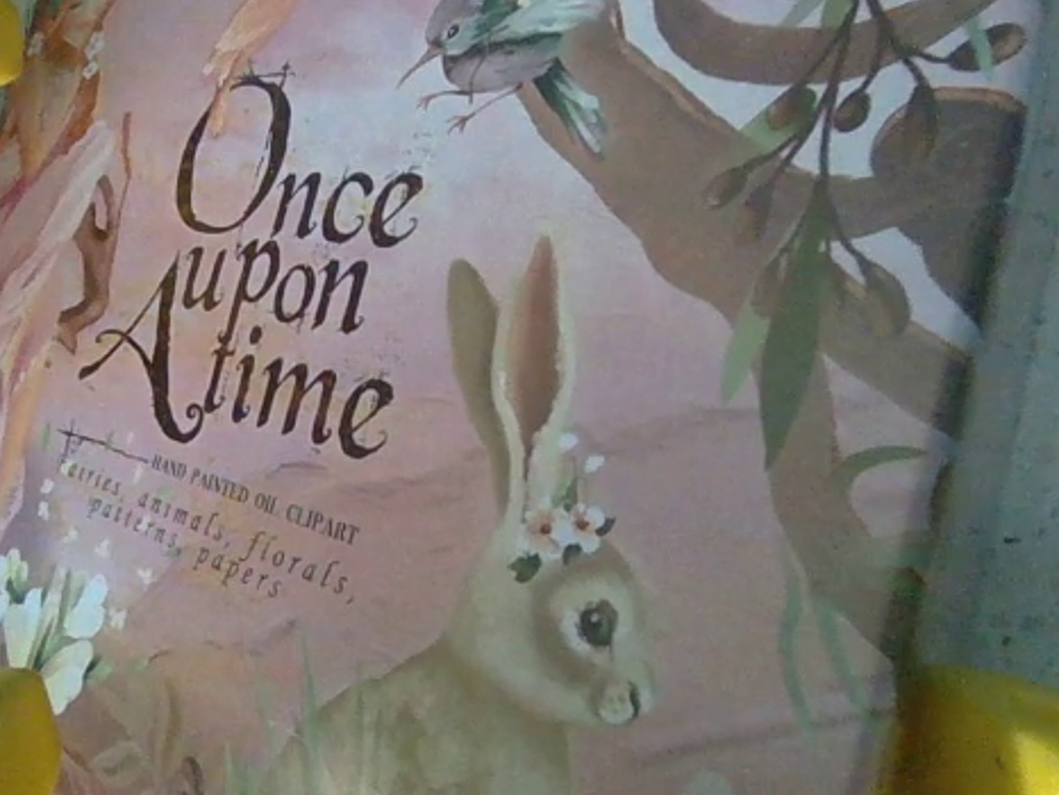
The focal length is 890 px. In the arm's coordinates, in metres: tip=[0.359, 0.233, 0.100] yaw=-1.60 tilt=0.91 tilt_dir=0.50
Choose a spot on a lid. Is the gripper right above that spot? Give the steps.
Lid: pixel (473, 350)
Spot straight below the gripper: (485, 709)
Error right in the image ≈ 0.000 m
Error up in the image ≈ 0.041 m
Image right, in the arm's axes = (cos(yaw), sin(yaw)) = (cos(-1.60), sin(-1.60)) = (-0.029, -1.000)
Image up, in the arm's axes = (-sin(yaw), cos(yaw)) = (1.000, -0.029)
Move = error right × image right + error up × image up = 0.000 × (-0.029, -1.000) + 0.041 × (1.000, -0.029) = (0.041, -0.001) m
New position = tip + move = (0.359, 0.233) + (0.041, -0.001) = (0.400, 0.232) m
Length of the move = √(0.041² + (-0.001)²) = 0.041 m
Lined up (within 0.02 m)? 0.041 ≥ 0.02, so no
